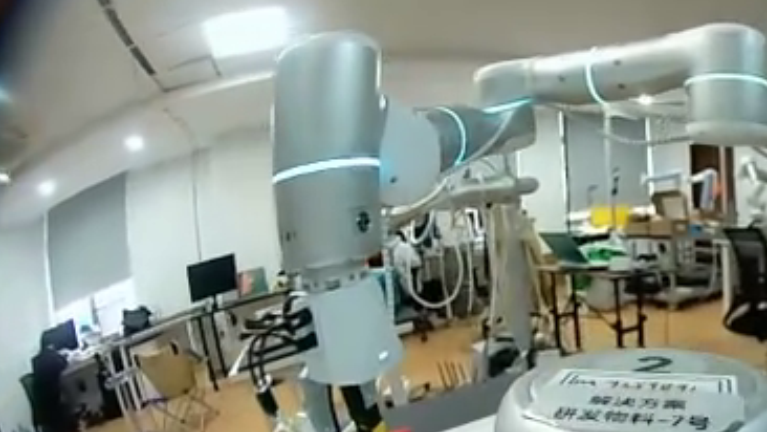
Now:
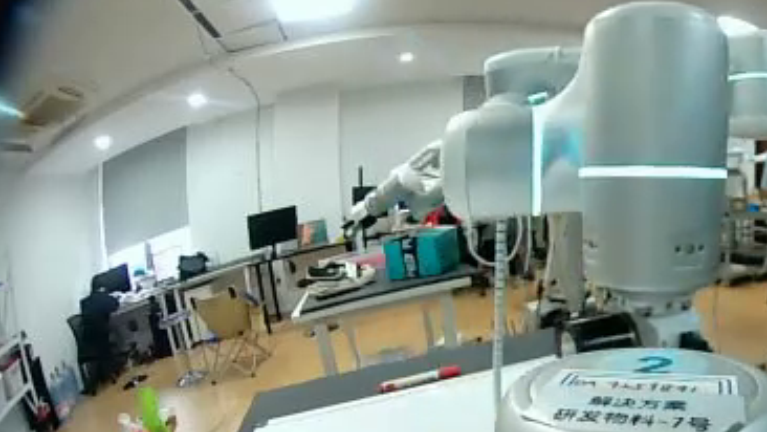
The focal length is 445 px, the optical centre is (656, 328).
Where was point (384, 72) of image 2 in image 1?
hidden
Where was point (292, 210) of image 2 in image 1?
[230, 259]
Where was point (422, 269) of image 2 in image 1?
hidden
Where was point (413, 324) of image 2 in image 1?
hidden
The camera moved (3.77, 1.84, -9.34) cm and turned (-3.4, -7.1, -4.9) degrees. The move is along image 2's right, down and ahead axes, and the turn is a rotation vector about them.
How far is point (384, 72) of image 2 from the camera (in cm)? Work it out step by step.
Match in image 1: hidden, so can't triangulate
Depth: about 350.1 cm
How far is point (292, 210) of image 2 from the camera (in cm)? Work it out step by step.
Match in image 1: (230, 259)
Lens distortion: too large to triangulate
Depth: about 335.5 cm
